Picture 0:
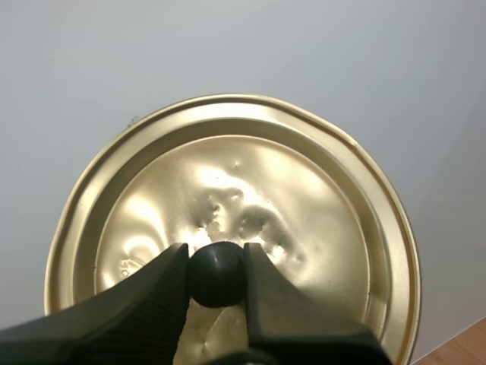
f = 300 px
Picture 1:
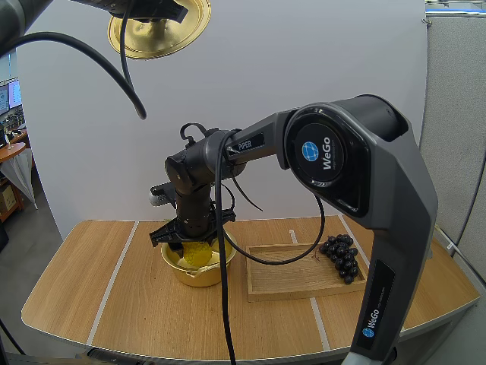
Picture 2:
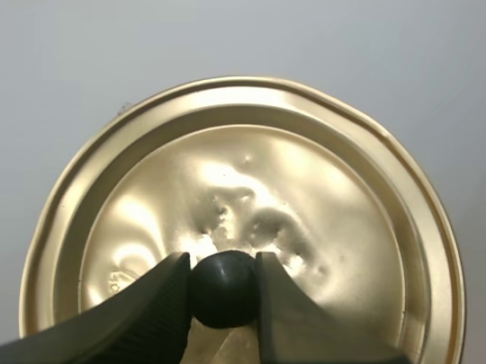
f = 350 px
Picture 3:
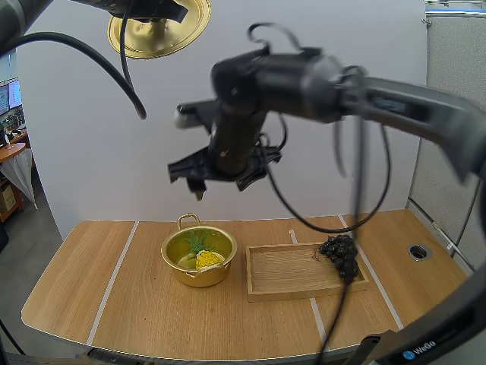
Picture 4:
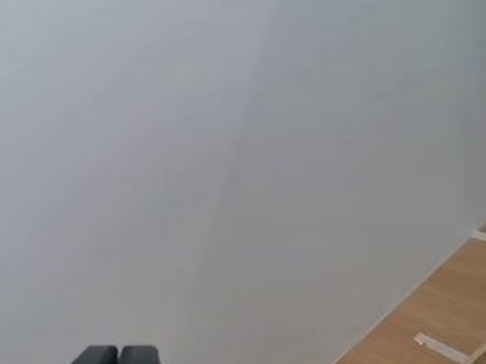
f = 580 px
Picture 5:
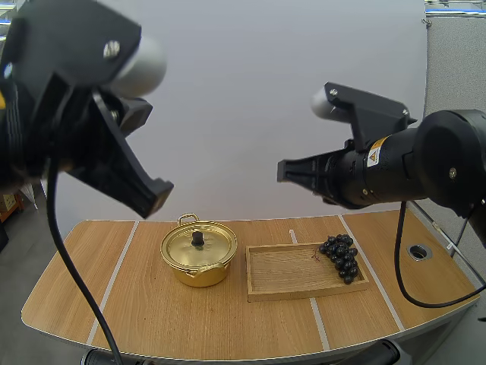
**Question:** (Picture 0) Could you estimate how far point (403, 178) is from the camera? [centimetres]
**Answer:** about 41.3 cm

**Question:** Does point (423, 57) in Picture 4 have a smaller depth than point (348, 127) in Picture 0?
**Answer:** no

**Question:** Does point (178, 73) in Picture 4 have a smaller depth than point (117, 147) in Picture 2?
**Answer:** no

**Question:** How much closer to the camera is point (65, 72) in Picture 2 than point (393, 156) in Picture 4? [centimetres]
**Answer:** 37.1 cm

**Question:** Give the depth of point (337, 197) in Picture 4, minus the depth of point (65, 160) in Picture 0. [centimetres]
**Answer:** 34.2 cm

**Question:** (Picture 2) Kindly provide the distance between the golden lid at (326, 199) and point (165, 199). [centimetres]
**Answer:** about 6.8 cm

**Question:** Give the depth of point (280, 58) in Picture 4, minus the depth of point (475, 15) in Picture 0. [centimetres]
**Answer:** 23.7 cm

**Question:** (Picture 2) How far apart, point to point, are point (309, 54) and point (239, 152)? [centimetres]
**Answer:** about 22.3 cm

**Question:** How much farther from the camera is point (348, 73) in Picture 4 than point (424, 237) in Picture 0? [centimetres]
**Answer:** 18.4 cm

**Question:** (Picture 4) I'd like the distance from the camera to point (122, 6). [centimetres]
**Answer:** about 52.2 cm

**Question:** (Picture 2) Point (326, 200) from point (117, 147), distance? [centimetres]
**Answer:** about 9.1 cm

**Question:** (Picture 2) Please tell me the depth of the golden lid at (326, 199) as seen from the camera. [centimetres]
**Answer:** about 14.5 cm

